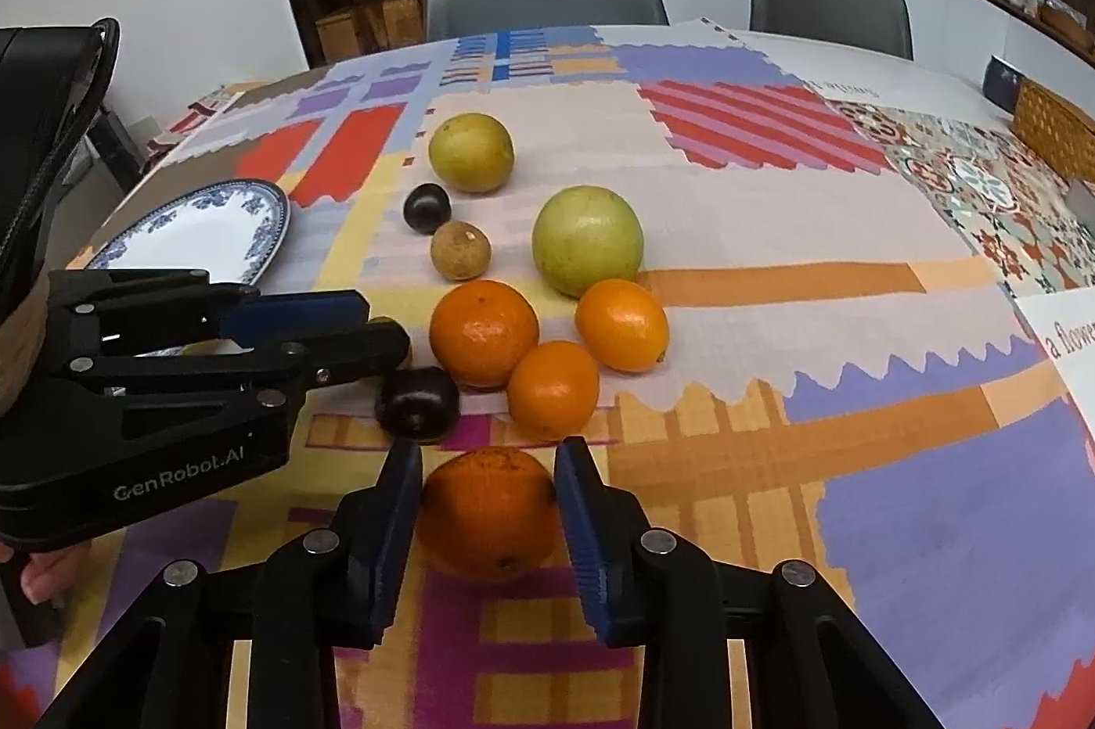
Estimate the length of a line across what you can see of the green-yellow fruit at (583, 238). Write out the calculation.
Real size ≈ 4.6 cm
Edges: (534, 255), (638, 220)
Size in pixels = √((638 − 534)² + (255 − 220)²) = 110 px
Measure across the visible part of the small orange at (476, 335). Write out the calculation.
Real size ≈ 3.8 cm
Edges: (449, 372), (513, 289)
Size in pixels = √((513 − 449)² + (372 − 289)²) = 105 px
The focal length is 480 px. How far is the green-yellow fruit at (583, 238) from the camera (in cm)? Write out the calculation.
Depth = focal length × real size / size in pixels = 480 × 4.6 / 110 = 20.1 cm
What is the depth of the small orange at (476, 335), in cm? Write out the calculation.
Depth = focal length × real size / size in pixels = 480 × 3.8 / 105 = 17.4 cm
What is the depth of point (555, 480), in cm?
10.9
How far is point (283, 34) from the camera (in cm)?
135.9
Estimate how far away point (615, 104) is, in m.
0.359
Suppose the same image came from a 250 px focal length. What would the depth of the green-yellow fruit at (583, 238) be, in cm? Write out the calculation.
Depth = focal length × real size / size in pixels = 250 × 4.6 / 110 = 10.5 cm
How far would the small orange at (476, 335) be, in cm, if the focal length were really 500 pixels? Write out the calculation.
Depth = focal length × real size / size in pixels = 500 × 3.8 / 105 = 18.1 cm
